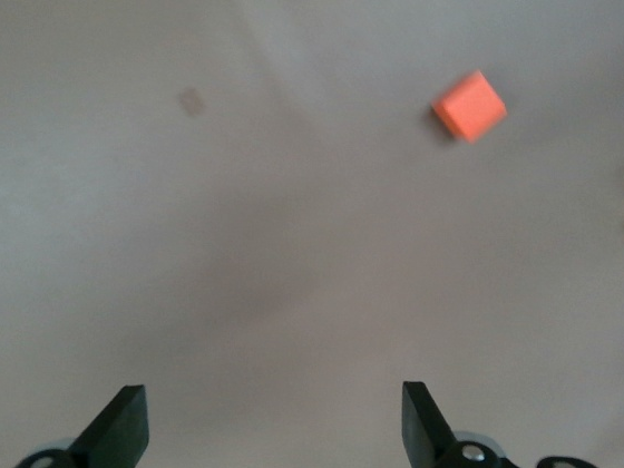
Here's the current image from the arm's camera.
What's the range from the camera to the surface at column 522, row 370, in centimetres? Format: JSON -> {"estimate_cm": 59.5}
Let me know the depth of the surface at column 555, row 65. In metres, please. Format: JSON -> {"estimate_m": 0.484}
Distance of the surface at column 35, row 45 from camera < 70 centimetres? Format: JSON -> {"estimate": true}
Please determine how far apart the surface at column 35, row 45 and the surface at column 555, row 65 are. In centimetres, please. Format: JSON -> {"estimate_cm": 58.5}
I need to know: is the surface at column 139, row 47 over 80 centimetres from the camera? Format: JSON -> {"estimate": false}
